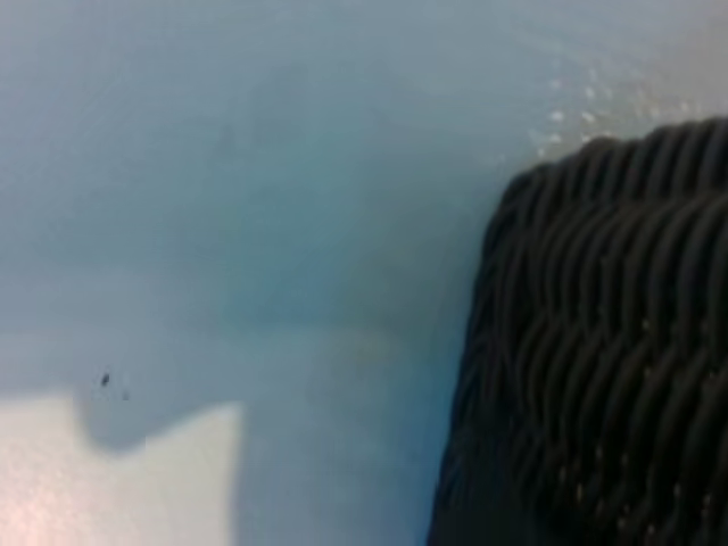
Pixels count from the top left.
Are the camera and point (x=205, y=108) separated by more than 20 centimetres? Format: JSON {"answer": false}
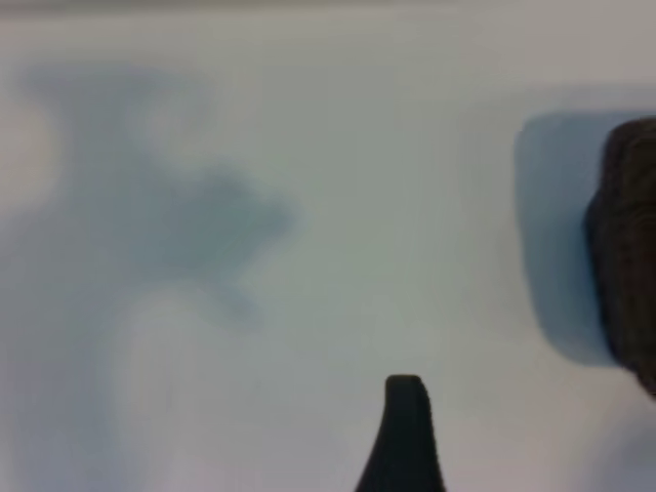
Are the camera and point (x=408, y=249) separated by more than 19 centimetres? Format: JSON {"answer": true}
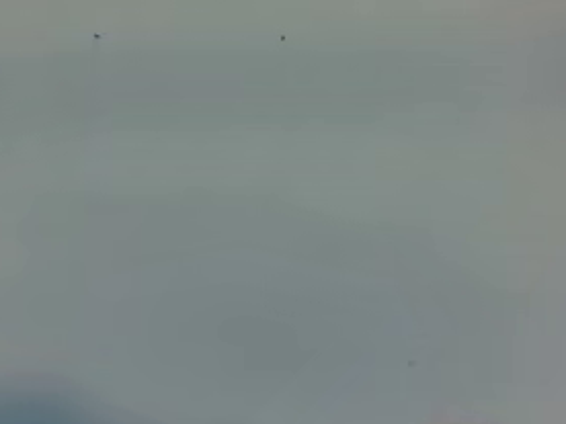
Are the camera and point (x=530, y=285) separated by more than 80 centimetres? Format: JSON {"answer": false}
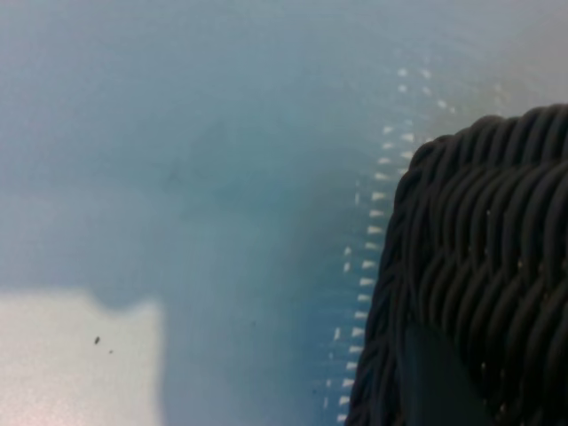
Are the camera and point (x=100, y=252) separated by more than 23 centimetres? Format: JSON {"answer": false}
